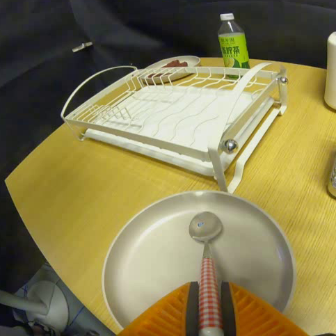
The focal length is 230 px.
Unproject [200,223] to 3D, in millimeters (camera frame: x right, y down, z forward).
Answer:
(35, 69, 241)

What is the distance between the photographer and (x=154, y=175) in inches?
13.58

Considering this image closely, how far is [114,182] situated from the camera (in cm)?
36.7

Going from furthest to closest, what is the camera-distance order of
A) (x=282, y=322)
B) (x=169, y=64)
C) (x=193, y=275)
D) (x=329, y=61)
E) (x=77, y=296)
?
(x=169, y=64)
(x=329, y=61)
(x=77, y=296)
(x=193, y=275)
(x=282, y=322)

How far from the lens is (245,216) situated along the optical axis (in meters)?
0.234

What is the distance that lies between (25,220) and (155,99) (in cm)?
42.1

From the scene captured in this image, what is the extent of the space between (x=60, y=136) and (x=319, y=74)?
0.715 m

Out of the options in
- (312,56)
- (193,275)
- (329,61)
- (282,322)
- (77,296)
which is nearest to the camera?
(282,322)

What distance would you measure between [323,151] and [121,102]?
0.490m

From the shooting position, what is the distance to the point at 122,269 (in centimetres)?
23.7

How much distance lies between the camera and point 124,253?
249 millimetres

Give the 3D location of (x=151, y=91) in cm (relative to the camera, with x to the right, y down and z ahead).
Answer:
(-5.0, -22.8, 56.3)

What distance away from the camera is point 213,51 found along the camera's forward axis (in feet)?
2.388

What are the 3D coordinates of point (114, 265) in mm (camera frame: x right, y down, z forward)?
(-66, 125, 235)

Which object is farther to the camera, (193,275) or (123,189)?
(123,189)

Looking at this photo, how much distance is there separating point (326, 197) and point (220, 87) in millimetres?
357

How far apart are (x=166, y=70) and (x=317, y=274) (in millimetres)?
530

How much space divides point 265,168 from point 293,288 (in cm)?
18.5

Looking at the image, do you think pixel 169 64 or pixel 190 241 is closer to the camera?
pixel 190 241

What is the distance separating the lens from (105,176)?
0.387 meters

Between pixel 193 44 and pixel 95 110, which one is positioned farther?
pixel 193 44

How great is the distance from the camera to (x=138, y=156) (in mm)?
394

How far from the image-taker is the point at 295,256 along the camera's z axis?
18.6 cm
